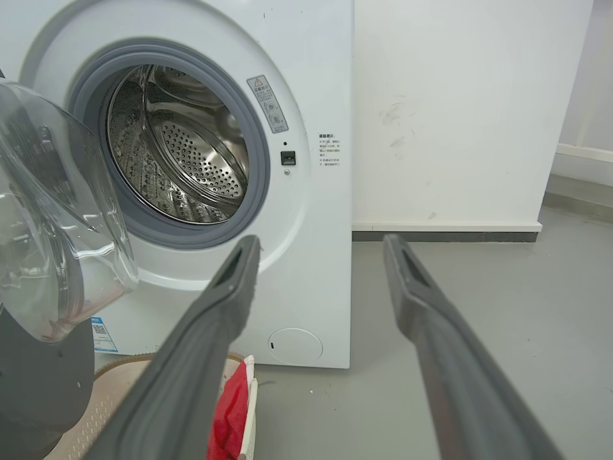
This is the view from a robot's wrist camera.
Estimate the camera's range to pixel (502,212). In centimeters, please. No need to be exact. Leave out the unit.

107

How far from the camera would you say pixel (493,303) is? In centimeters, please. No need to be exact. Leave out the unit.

85

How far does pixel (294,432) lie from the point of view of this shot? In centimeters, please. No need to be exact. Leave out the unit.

60

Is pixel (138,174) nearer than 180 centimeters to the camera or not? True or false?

True.

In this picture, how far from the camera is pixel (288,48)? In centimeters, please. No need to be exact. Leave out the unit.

40

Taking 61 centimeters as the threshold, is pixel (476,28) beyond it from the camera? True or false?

True.

